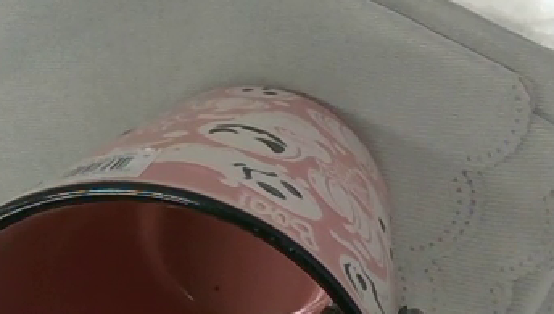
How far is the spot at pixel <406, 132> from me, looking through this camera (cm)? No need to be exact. 22cm.
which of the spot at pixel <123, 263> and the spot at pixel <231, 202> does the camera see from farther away The spot at pixel <123, 263>.
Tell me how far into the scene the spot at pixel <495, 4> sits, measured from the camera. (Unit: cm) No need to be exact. 22cm.
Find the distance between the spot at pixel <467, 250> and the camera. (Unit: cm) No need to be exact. 22cm.
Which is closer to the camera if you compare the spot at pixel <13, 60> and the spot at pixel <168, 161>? The spot at pixel <168, 161>.
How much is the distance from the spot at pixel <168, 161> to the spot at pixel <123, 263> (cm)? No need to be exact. 10cm.
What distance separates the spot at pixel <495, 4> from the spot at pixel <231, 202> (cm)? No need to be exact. 14cm.
